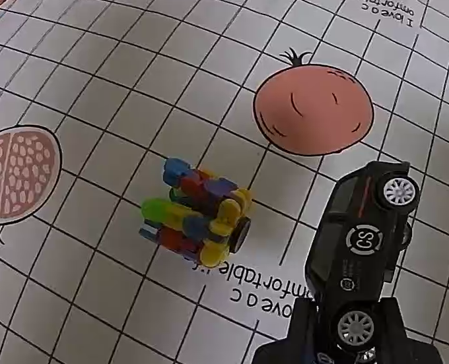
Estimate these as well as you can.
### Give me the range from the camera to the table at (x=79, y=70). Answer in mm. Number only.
220

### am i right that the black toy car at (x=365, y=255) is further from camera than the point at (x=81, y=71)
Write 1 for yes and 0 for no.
0

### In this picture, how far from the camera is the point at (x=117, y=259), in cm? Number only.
18.0

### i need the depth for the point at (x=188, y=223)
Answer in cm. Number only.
15.6

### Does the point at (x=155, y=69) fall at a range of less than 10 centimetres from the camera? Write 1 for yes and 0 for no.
0

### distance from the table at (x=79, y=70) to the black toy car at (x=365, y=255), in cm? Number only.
19.1

